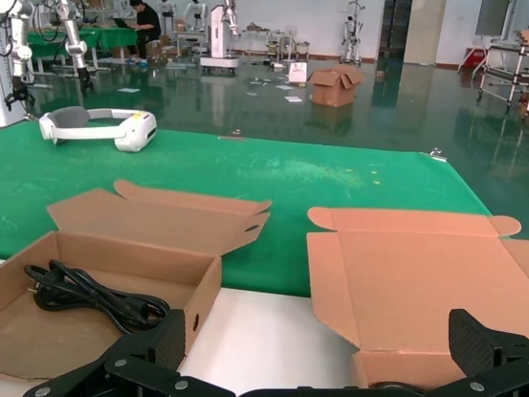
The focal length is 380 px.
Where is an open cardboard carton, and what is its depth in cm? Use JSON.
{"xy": [335, 86], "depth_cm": 403.1}
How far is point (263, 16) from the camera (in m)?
6.275
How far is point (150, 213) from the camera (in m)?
0.630
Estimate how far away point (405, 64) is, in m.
6.473
